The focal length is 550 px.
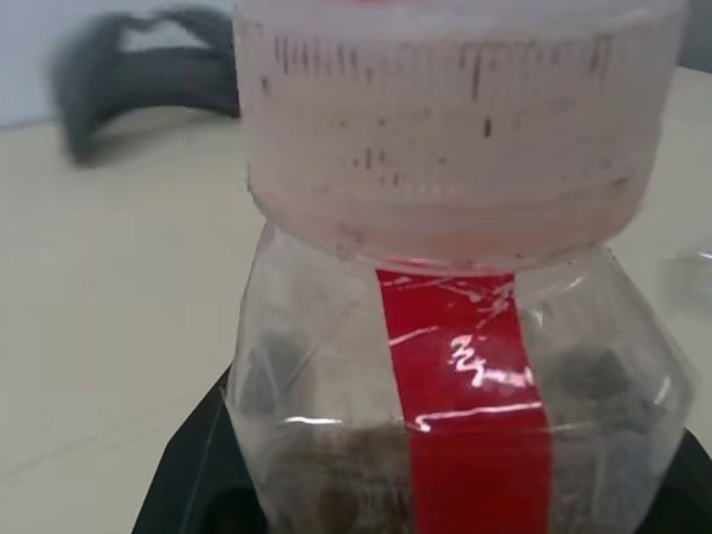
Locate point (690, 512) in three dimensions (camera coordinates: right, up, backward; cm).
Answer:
(3.7, -2.7, -5.8)

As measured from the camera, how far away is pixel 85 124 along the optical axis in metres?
0.430

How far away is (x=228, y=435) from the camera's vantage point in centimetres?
6.3

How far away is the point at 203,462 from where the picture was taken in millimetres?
62

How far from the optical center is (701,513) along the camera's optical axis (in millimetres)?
58

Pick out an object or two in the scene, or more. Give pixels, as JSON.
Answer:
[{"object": "plain red label strip", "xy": [467, 460]}, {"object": "bottle", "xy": [462, 405]}]

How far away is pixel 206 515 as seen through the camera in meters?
0.058

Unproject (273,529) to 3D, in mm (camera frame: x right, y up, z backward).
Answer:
(-9, -29, -59)

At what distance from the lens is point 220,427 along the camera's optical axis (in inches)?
2.53

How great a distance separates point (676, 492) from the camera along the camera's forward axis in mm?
59

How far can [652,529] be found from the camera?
0.060 metres
